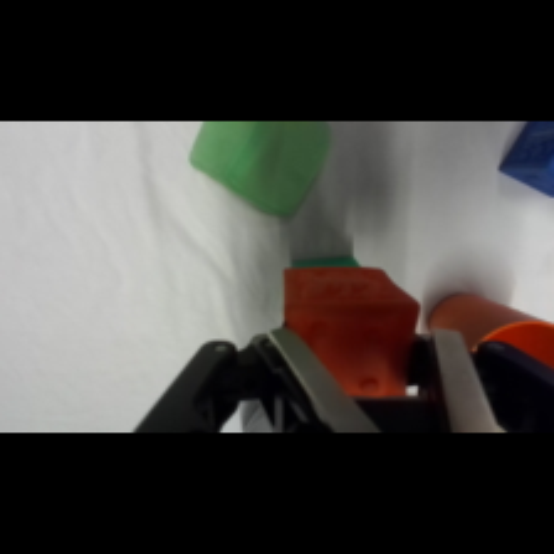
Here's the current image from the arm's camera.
Operator: Which of the two, the red cube seen at (349, 325) or the orange cup seen at (488, 325), is further from the camera? Return JSON.
Robot: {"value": "orange cup"}
Operator: What's the range from the camera to the paler green cube seen at (263, 161)? Answer in inches. Return JSON.
Robot: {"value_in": 8.5}
Operator: From the camera, how far is the spot at pixel (161, 327)? Answer in inches. Return JSON.
Robot: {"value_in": 12.0}
Operator: distance from camera to the spot at pixel (85, 221)? Answer in inches. Return JSON.
Robot: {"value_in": 10.8}
Operator: What depth would a depth sensor at the camera report for the spot at pixel (75, 342)? Answer in inches. Return JSON.
Robot: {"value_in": 12.3}
Operator: Taking depth into account, what's the distance between the red cube seen at (349, 325) and the orange cup seen at (488, 325)? Answer in inches. Return JSON.
Robot: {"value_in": 6.0}
